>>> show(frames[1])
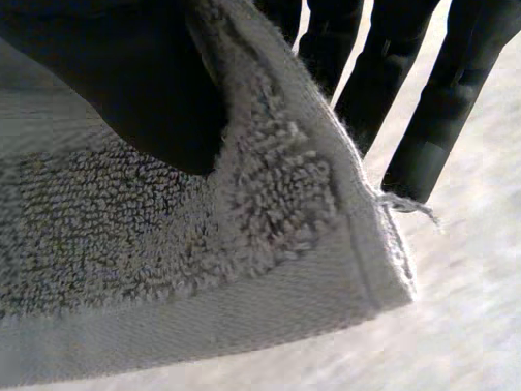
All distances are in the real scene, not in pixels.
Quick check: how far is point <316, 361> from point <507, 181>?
roughly 48.2 cm
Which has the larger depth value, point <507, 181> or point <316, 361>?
point <507, 181>
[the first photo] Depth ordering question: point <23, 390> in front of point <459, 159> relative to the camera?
yes
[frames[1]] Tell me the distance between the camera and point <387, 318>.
roughly 67.5 cm
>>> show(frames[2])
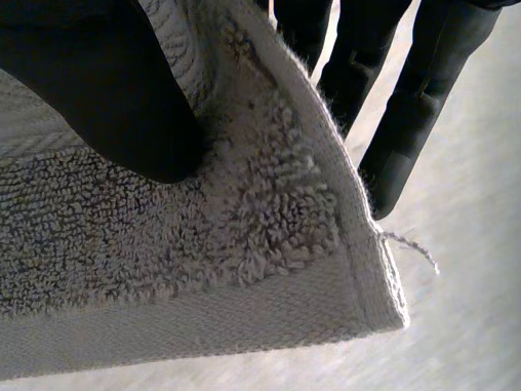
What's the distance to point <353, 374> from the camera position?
roughly 78.1 cm
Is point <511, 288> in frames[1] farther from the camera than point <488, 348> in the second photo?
no
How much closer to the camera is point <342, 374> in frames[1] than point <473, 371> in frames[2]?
33.3 cm
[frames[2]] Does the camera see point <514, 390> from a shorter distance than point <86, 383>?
no
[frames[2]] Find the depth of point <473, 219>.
roughly 93.4 cm
